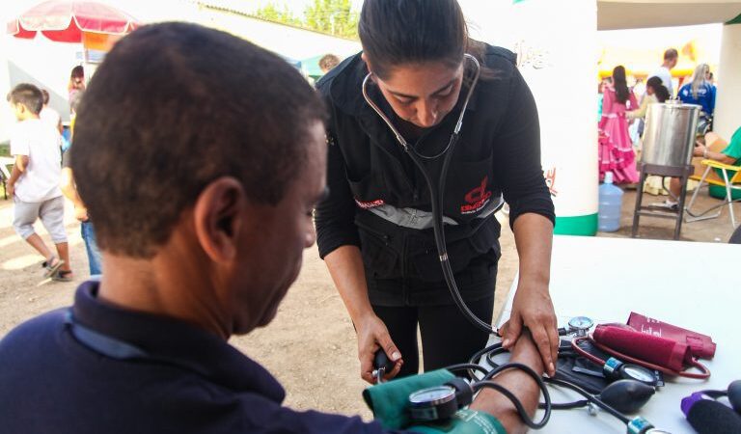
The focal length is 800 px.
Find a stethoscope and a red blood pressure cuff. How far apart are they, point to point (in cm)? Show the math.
Stethoscope: at (439, 191), depth ≈ 168.5 cm
Red blood pressure cuff: at (644, 346), depth ≈ 153.2 cm
Difference in the image plane ≈ 48.2 cm
Depth difference = 168.5 - 153.2 = 15.3 cm
Total distance = sqrt(difference in the image plane^2 + depth difference^2) = sqrt(48.2^2 + 15.3^2) = 50.6 cm
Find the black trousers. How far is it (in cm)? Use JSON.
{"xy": [436, 333], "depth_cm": 188.3}
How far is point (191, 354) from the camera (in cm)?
99.3
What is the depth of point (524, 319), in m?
1.574
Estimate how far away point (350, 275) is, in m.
1.779
